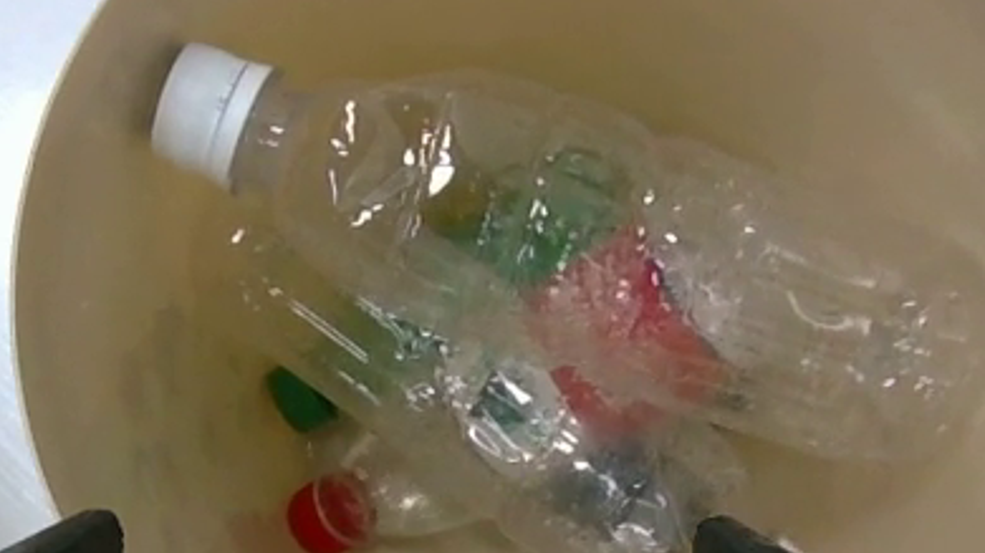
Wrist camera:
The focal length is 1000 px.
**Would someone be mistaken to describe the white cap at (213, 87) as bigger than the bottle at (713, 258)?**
yes

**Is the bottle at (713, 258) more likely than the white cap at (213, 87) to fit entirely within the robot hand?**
no

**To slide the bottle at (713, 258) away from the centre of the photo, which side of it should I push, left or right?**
left

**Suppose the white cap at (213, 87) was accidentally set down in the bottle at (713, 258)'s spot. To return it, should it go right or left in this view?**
left

